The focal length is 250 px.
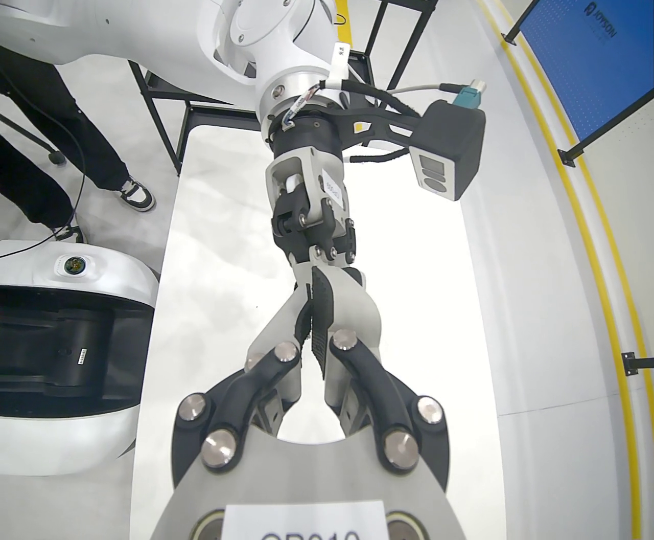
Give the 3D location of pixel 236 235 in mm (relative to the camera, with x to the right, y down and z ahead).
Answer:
(-154, -50, 432)

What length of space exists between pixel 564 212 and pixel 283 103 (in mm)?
1829

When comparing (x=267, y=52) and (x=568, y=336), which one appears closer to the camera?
(x=267, y=52)

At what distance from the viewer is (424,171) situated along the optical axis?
0.547ft

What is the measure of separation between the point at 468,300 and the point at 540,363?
950mm

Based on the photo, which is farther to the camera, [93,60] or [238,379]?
[93,60]

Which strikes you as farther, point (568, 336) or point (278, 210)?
point (568, 336)

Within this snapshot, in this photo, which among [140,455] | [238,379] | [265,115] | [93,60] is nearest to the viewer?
[238,379]

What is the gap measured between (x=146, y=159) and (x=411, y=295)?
1.137m

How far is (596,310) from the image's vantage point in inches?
47.55

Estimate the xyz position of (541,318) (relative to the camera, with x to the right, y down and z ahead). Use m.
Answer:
(1.012, 0.254, 1.115)

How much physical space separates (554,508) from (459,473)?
114.7 cm

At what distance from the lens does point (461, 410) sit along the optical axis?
41.7 cm

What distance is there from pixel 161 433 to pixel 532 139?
2.169 meters

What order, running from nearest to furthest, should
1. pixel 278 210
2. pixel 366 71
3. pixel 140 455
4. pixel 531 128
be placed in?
pixel 278 210
pixel 140 455
pixel 366 71
pixel 531 128

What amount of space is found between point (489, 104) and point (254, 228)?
71.71 inches

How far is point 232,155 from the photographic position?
470mm

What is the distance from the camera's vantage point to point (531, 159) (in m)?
1.412

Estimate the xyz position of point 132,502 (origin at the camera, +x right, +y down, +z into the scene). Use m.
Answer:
(-0.246, 0.304, 0.287)

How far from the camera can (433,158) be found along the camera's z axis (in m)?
0.147

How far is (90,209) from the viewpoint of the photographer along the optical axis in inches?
34.26

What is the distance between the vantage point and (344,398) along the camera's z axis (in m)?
0.085

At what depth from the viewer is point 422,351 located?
43.9cm
